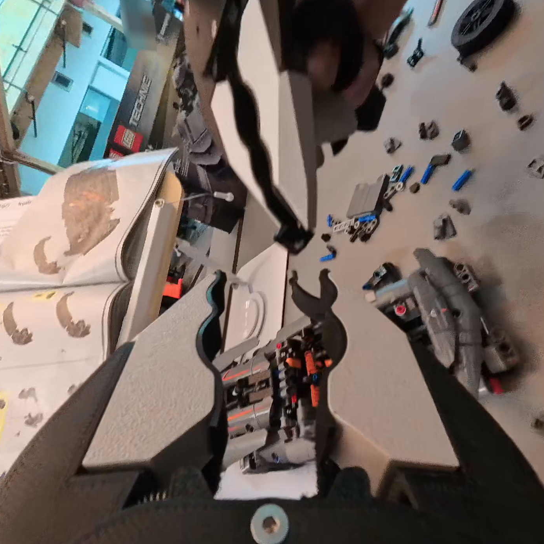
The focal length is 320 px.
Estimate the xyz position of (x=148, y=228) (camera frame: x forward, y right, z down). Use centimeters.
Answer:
(40.5, -15.6, -5.2)

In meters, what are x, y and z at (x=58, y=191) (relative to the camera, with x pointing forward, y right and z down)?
(0.468, -0.307, -0.112)

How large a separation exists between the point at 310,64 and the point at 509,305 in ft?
0.587

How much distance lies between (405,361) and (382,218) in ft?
0.841

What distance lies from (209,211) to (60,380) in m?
0.418

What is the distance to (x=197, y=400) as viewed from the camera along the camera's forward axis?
0.233ft

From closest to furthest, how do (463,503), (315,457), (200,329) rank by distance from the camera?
(463,503) < (200,329) < (315,457)

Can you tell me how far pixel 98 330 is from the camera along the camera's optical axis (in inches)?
12.51

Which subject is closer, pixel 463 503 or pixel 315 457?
pixel 463 503

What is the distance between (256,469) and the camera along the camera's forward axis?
29.3cm

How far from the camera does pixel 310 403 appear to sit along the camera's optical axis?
262mm

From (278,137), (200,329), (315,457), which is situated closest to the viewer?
(200,329)

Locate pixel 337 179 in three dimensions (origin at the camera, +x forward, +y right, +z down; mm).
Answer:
(406, 81, -112)

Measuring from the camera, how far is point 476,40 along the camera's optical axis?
10.98 inches

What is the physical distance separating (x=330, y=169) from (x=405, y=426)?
399 mm

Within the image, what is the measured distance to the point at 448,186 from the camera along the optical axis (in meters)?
0.265

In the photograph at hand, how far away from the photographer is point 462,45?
287 mm

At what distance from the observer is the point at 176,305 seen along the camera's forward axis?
107mm

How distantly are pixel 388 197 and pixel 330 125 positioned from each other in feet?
0.551

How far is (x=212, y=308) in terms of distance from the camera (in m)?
0.106

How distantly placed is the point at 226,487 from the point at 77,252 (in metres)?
0.359
